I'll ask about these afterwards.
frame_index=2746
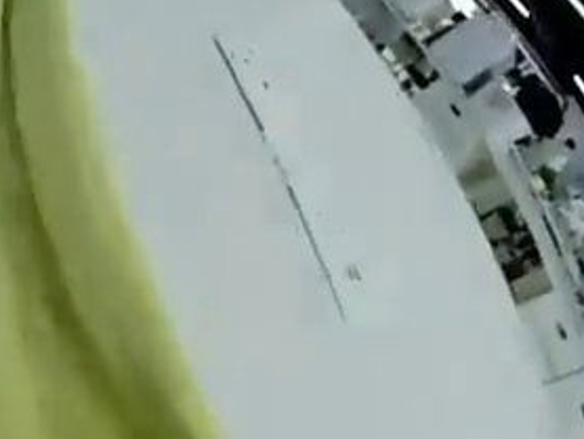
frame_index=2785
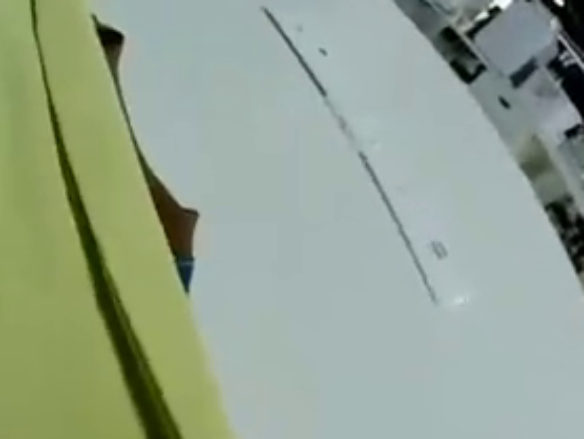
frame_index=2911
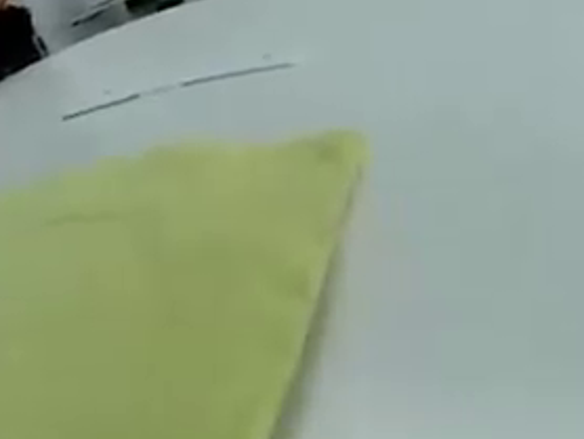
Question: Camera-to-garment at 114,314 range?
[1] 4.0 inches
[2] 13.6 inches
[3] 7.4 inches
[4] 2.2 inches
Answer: 3

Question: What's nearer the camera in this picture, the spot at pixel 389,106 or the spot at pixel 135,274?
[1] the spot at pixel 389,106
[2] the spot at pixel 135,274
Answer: 2

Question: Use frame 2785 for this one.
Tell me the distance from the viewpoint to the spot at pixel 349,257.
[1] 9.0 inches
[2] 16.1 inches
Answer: 1

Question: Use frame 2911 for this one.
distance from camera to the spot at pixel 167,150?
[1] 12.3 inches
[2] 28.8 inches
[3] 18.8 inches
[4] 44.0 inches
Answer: 1

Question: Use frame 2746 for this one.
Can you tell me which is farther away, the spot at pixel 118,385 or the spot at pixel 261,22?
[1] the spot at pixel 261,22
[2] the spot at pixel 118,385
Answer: 1

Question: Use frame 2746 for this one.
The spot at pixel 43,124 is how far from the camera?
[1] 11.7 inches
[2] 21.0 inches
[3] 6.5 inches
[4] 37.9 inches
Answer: 3

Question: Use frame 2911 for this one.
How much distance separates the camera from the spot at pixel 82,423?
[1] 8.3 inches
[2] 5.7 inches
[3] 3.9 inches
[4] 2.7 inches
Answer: 2

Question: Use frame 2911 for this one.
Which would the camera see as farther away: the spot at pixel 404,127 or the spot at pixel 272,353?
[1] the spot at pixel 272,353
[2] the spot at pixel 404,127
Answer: 2

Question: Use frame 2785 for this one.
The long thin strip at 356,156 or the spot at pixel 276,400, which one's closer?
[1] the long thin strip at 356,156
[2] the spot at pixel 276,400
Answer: 2

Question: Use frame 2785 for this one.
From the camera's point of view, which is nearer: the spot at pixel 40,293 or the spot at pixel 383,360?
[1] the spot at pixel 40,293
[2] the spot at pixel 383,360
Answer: 1

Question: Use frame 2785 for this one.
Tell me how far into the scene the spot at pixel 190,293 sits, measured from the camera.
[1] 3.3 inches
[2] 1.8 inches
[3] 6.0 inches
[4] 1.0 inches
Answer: 3

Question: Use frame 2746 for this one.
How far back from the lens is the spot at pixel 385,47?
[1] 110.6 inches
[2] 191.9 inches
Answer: 1

